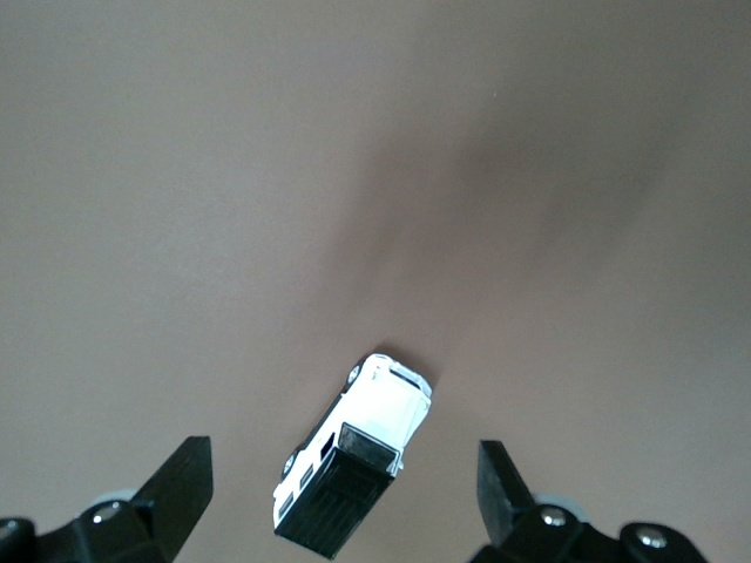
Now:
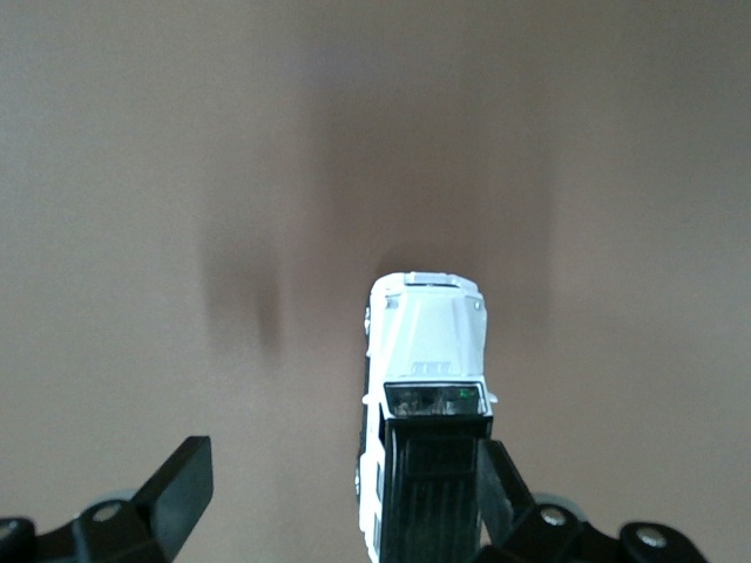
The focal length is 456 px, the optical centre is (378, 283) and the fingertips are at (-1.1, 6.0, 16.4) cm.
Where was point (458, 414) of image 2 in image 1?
[376, 465]
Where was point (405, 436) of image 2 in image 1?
[338, 462]
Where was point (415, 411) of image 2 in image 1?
[352, 450]
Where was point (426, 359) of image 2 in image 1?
[376, 421]
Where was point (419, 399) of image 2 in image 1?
[358, 443]
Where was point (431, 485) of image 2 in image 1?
[336, 497]
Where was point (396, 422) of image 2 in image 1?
[338, 451]
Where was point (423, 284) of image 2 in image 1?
[400, 375]
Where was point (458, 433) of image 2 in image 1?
[369, 476]
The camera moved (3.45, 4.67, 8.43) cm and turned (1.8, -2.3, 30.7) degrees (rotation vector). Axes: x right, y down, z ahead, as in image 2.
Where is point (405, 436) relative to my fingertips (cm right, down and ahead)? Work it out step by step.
Match in image 1: (338, 462)
Lens distortion: small
With the camera's turn undone = (338, 462) rotated by (-1.8, 2.3, -30.7) degrees = (457, 469)
Shift in x = 457 - 405 = 52 px
Pixels from centre = 457 - 378 = 79 px
Depth = (focal length · move right - pixels from centre · move ahead) / shift = (456 · 3.45 - 79 · 8.43) / 52 = (1573.2 - 665.97) / 52 = 907.23 / 52 = 17.4 cm
Right of the camera = (x - centre x) · depth / focal length = (405 - 378) · 17.4 / 456 = 1.0 cm
Down from the camera = (y - centre y) · depth / focal length = (436 - 283) · 17.4 / 456 = 5.8 cm
Offset = (right, down, depth) - fingertips = (1.0, 5.8, 17.4) - (-1.1, 6.0, 16.4) = (2.1, -0.2, 1.0) cm
Is that point where the fingertips would close? maybe
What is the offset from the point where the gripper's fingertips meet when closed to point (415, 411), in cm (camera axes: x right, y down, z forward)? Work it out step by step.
Match in image 1: (352, 450)
Lens distortion: small
With the camera's turn undone = (352, 450) rotated by (-1.8, 2.3, -30.7) degrees = (463, 451)
Shift in x = 463 - 415 = 48 px
Pixels from centre = 463 - 378 = 85 px
Depth = (focal length · move right - pixels from centre · move ahead) / shift = (456 · 3.45 - 85 · 8.43) / 48 = (1573.2 - 716.55) / 48 = 856.65 / 48 = 17.8 cm
Right of the camera = (x - centre x) · depth / focal length = (415 - 378) · 17.8 / 456 = 1.4 cm
Down from the camera = (y - centre y) · depth / focal length = (411 - 283) · 17.8 / 456 = 5.0 cm
Offset = (right, down, depth) - fingertips = (1.4, 5.0, 17.8) - (-1.1, 6.0, 16.4) = (2.5, -1.0, 1.4) cm
Is that point where the fingertips would close? maybe
